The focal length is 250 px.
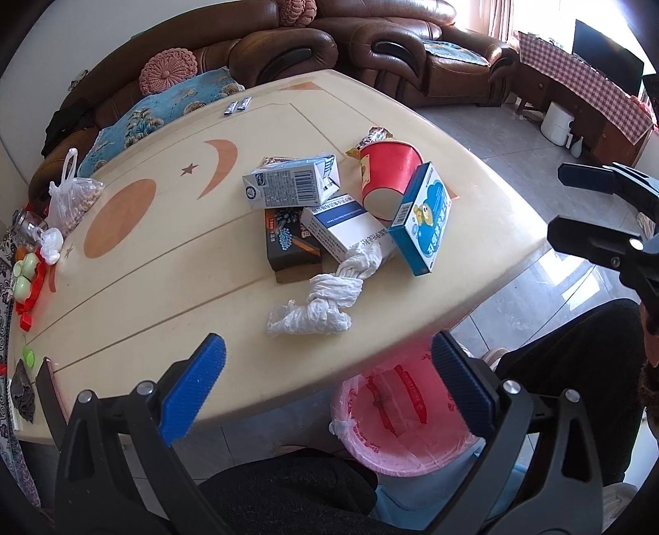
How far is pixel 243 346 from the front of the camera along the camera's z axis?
22.2 centimetres

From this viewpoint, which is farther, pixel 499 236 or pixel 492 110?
pixel 492 110

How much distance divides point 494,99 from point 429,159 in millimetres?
1927

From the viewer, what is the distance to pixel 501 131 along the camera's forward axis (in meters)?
1.246

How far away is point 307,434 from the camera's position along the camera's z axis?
0.549 m

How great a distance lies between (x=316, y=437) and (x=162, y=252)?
1.841 feet

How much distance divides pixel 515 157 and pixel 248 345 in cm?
161.3

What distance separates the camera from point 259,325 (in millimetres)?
232

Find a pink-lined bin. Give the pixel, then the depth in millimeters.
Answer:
(404, 416), 537 millimeters

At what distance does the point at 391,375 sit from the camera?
0.592 m

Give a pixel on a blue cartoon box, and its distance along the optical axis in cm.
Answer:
(421, 219), 22.0 cm

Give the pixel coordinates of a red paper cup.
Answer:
(385,176)

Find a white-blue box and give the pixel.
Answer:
(346,226)

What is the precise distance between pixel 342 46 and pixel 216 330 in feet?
4.519

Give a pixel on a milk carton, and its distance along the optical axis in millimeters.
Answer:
(292, 183), 227 millimeters

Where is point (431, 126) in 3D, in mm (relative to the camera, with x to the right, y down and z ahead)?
(191, -260, 400)

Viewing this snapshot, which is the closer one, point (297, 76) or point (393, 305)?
point (393, 305)

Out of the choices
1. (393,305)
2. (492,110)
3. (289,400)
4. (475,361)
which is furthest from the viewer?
(492,110)

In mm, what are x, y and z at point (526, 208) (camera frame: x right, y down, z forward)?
(294, -85, 286)

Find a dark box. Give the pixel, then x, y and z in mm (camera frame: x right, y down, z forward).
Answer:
(288, 243), at (-41, -21, 245)

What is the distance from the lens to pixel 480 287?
9.19 inches

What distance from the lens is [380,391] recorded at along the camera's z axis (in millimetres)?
579

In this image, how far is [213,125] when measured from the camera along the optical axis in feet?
1.585
